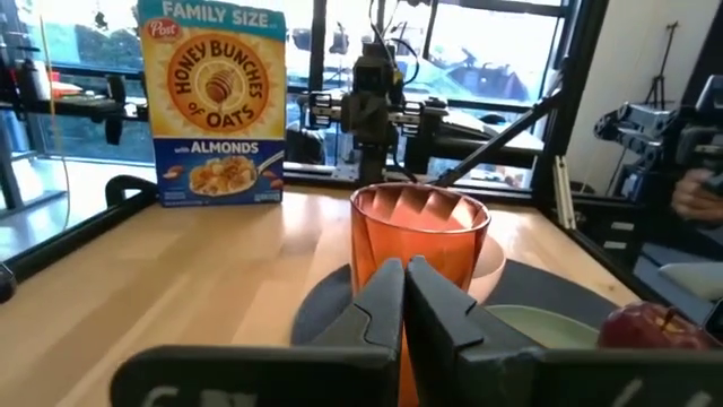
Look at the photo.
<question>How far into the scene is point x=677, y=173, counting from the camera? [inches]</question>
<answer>That's 28.3in.</answer>
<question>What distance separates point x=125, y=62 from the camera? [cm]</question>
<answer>314.0cm or so.</answer>
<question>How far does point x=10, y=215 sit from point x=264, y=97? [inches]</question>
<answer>That's roughly 107.5in.</answer>
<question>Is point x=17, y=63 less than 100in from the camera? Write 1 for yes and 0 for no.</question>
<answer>1</answer>
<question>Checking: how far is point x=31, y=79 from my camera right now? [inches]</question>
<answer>Roughly 69.8in.</answer>
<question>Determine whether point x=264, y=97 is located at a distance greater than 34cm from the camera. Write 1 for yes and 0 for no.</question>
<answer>1</answer>
